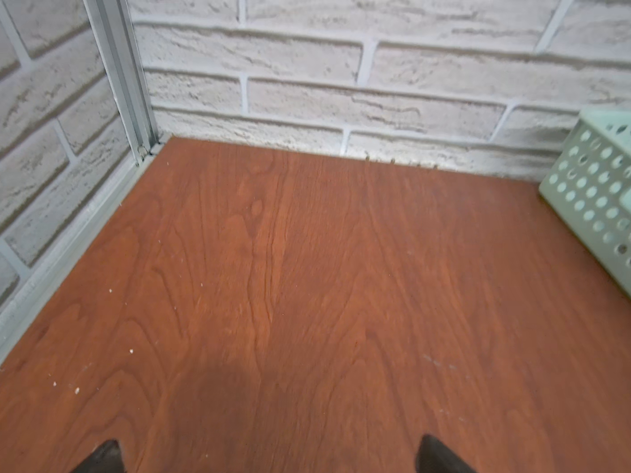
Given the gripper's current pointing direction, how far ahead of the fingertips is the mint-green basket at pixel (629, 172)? ~21.8 cm
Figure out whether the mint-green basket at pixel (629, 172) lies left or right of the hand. right
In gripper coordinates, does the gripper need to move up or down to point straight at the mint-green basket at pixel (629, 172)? up
